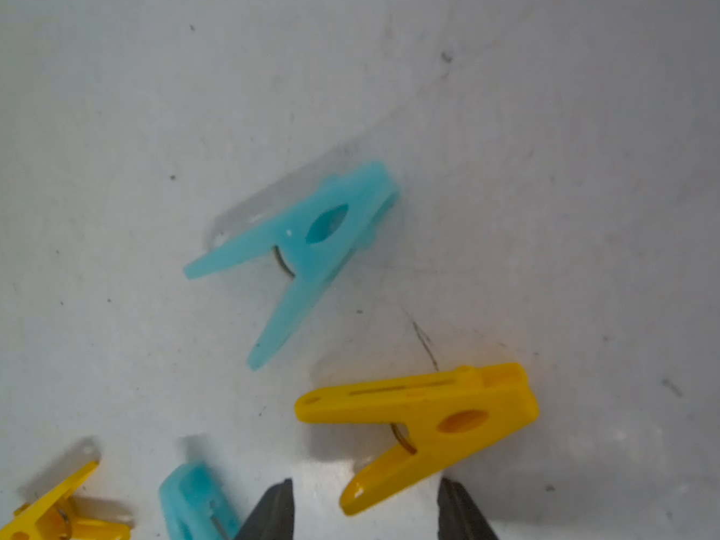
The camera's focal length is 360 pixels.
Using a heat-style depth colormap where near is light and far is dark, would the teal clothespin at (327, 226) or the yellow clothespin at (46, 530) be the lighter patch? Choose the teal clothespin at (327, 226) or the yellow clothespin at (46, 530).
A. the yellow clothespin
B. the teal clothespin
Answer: B
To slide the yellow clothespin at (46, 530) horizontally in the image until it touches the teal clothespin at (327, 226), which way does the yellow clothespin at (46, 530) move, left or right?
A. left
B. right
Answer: B
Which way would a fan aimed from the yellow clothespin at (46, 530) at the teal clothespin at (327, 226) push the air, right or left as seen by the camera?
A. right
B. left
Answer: A
